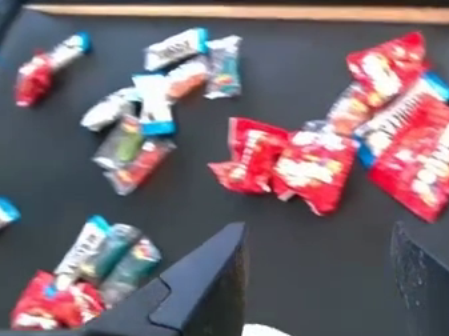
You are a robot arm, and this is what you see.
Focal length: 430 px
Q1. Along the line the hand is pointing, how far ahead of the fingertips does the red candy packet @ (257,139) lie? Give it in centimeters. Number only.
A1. 28.9

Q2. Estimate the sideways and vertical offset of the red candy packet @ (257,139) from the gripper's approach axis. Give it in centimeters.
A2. 3.7 to the left; 6.3 down

